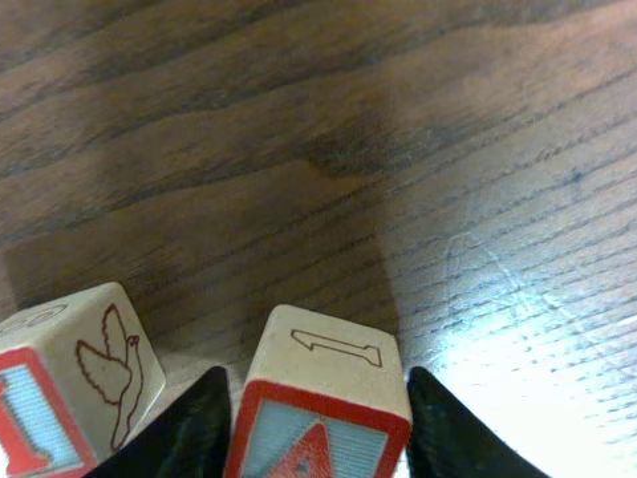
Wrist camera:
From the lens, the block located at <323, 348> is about 8.8 cm away.
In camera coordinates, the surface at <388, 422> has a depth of 7.5 cm.
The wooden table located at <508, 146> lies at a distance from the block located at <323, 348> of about 5.6 cm.
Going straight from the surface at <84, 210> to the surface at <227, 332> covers 4.3 cm.
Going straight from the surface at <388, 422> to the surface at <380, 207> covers 4.3 cm.
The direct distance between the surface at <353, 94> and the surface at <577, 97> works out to 4.4 cm.
